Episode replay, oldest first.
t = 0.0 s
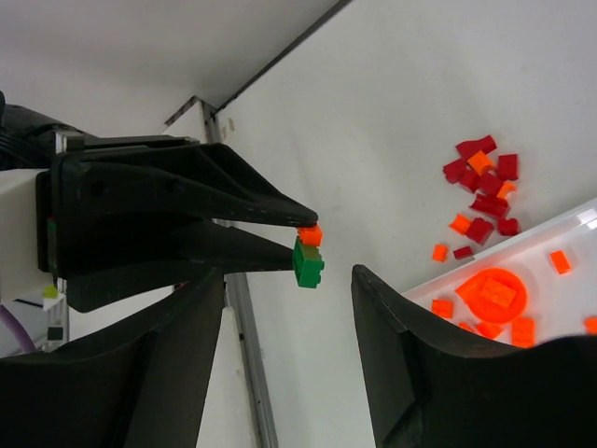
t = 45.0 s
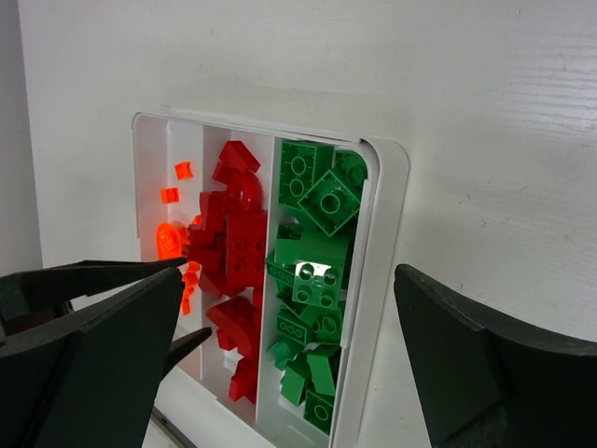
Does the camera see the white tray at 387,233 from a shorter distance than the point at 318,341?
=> yes
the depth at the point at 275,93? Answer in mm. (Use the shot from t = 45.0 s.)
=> I'd estimate 304 millimeters.
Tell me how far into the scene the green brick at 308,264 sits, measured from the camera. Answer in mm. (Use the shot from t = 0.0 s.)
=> Depth: 189 millimeters.
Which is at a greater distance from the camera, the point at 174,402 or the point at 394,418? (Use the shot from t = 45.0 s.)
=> The point at 174,402 is deeper.
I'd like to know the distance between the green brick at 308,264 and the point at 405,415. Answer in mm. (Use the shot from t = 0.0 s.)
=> That's roughly 118 millimeters.
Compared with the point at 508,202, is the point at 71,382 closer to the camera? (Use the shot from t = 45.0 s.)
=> yes
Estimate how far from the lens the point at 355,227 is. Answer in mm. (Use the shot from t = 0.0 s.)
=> It's about 429 millimeters away.
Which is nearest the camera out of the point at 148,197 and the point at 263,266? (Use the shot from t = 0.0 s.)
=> Looks like the point at 148,197.
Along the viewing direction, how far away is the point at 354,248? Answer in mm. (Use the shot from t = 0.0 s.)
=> Approximately 423 millimeters.
